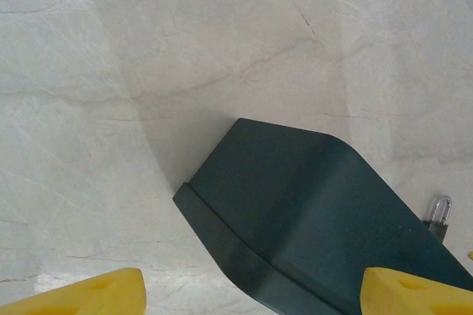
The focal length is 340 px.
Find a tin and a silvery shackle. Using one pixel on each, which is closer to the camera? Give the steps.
Tin: at (298, 201), depth: about 14.1 cm
Silvery shackle: at (441, 209), depth: about 36.4 cm
Comparison: 14.1 < 36.4
Answer: tin
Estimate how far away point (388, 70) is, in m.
0.297
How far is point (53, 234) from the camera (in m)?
0.218
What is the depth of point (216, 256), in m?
0.150
